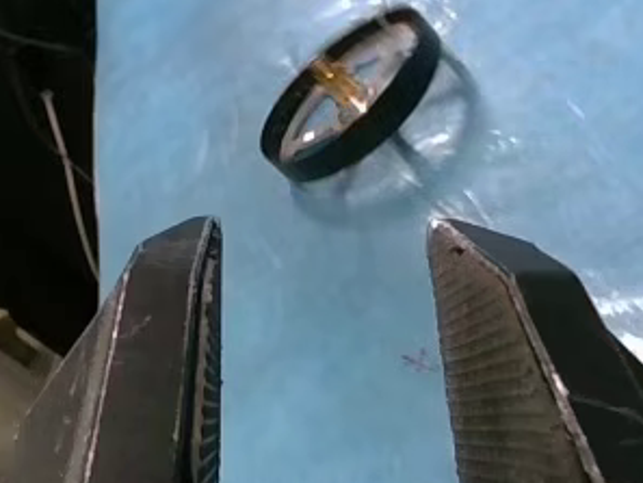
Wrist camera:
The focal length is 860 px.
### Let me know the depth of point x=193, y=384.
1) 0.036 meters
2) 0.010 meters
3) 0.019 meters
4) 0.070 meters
4

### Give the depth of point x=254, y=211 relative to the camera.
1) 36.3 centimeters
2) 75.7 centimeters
1

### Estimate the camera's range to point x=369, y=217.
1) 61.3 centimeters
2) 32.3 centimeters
2

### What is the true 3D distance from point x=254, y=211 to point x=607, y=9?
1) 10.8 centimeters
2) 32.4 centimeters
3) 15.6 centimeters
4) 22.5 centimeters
3

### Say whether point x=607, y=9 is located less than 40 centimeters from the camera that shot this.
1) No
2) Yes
2

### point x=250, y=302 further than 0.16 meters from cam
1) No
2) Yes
2

